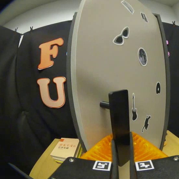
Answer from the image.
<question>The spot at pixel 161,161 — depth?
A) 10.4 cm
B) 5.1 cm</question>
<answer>B)</answer>
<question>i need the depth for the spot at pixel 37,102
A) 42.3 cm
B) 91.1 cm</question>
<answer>B)</answer>
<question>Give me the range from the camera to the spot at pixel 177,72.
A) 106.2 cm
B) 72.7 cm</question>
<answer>B)</answer>
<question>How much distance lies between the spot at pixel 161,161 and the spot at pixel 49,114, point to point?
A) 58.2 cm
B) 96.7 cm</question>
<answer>B)</answer>
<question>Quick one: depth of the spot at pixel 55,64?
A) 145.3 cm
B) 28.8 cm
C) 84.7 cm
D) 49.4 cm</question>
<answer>C)</answer>
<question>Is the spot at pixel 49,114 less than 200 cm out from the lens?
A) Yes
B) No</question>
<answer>A)</answer>
